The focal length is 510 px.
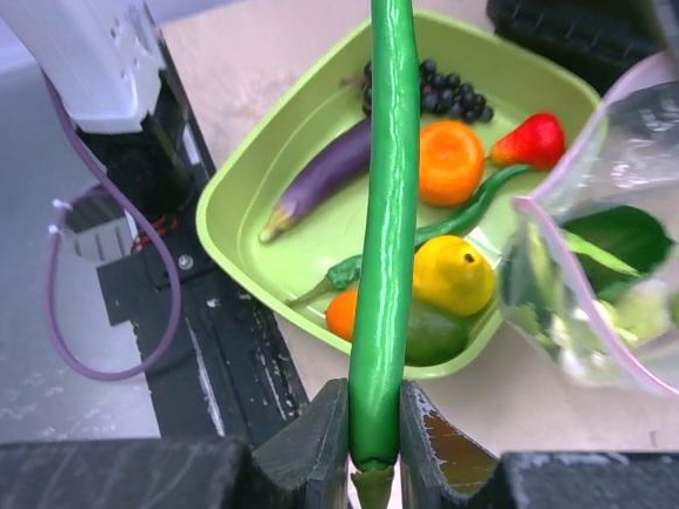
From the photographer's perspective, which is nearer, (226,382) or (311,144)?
(226,382)

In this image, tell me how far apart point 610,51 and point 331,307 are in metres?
0.353

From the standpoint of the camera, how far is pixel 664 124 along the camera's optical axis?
222 mm

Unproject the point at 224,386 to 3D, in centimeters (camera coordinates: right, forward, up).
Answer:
(-10.1, 45.9, -11.6)

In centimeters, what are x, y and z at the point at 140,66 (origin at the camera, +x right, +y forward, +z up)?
(-14.8, 39.6, 14.1)

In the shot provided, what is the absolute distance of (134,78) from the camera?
1.270 ft

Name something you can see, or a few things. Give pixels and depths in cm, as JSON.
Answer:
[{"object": "long green bean", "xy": [391, 195], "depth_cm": 14.8}]

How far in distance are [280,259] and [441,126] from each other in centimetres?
20.5

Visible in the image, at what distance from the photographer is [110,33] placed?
0.357m

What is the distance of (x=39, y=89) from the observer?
63.0 centimetres

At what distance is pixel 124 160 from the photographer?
425 millimetres

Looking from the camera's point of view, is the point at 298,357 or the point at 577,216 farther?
the point at 298,357

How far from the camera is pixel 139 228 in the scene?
20.77 inches

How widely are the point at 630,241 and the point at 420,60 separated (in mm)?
393

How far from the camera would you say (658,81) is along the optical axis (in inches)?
8.46

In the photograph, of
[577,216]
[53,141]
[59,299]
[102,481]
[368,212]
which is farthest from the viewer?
[53,141]

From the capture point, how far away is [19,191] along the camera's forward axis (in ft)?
1.855

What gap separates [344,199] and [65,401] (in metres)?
0.315
